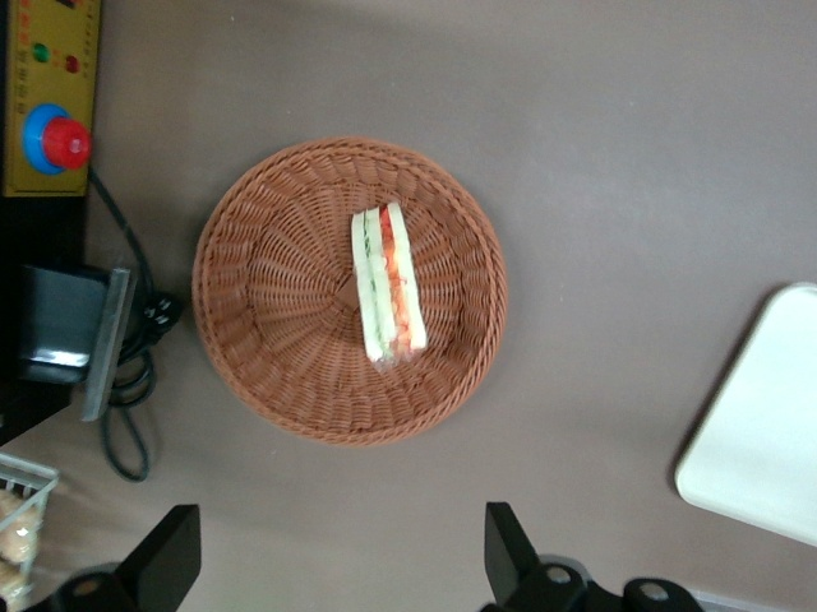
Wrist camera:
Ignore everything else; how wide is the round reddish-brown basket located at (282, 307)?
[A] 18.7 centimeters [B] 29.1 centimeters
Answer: B
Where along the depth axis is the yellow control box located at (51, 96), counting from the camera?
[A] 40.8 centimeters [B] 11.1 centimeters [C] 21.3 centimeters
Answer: A
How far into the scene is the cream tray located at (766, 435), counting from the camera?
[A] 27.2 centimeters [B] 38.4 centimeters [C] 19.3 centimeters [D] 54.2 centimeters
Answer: D
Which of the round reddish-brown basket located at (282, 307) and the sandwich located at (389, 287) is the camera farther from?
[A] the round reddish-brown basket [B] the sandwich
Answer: A
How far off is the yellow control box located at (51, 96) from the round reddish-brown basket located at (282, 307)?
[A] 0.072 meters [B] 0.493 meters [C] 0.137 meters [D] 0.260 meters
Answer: D
